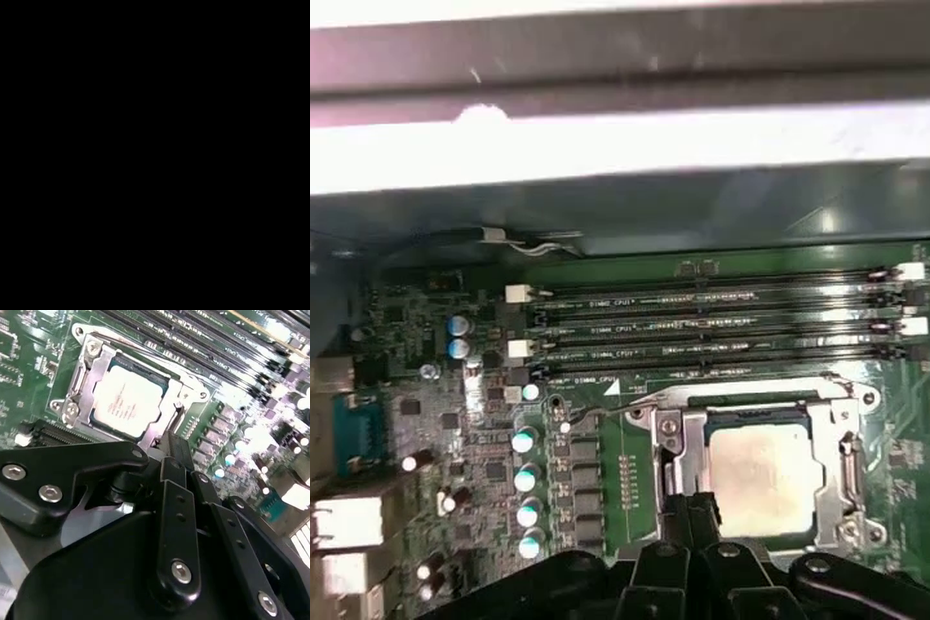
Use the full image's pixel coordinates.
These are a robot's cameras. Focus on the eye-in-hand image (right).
Query: Between the cpu at (761, 478) and the spot at (526, 480), how far is it?
Result: 9.2 cm
Query: the camera and the cpu at (761, 478) less than 10 cm apart?
Result: no
Query: checking depth order, the spot at (684, 328) or the spot at (675, 576) nearer the camera?
Result: the spot at (675, 576)
Query: Estimate the true distance between the spot at (675, 576) and the spot at (684, 328).
Result: 11.8 cm
Query: Roughly how far is the spot at (616, 265) from the spot at (775, 436) in the actual scene?
Result: 9.3 cm
Query: The spot at (526, 480) — depth?
Result: 20.2 cm
Query: i need the depth for the spot at (322, 505)
Result: 18.4 cm
